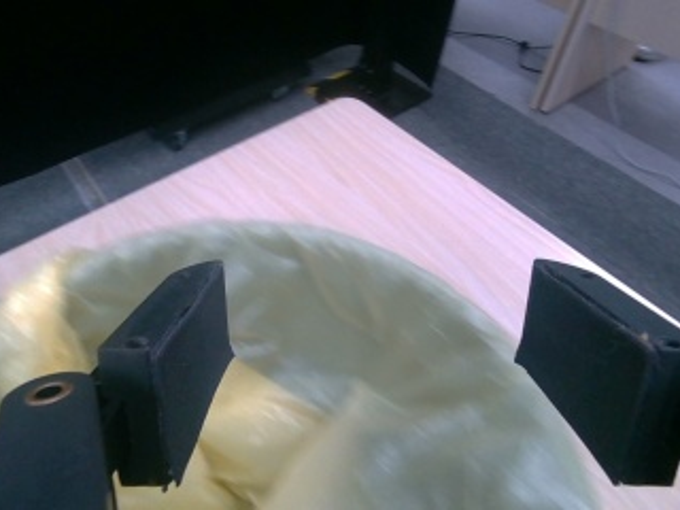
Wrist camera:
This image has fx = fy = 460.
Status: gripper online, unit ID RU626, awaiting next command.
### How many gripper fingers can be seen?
Two gripper fingers can be seen.

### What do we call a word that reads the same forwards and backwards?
It is called a palindrome.

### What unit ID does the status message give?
RU626

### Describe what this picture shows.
A robot gripper with two black fingers is above a round container lined with a translucent yellowish plastic bag, on a light wooden table over a grey floor.

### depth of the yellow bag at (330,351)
Looks like 21.3 cm.

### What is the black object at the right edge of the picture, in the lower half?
It is one of the gripper's fingers.

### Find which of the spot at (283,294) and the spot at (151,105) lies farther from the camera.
The farther one is the spot at (151,105).

